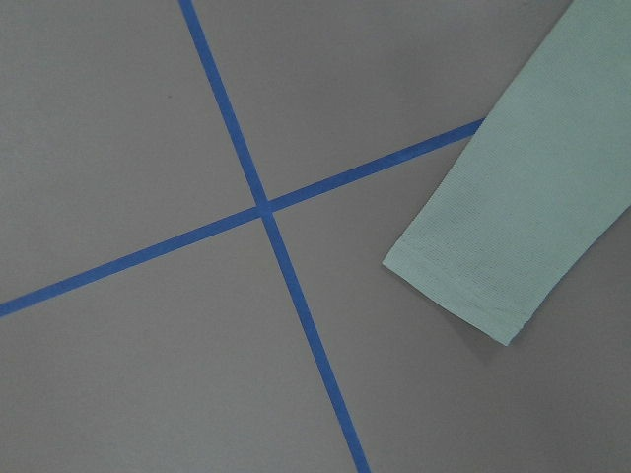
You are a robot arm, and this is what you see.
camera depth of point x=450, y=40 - 37 cm
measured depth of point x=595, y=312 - 37 cm
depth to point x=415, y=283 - 37 cm
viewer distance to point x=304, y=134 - 37 cm
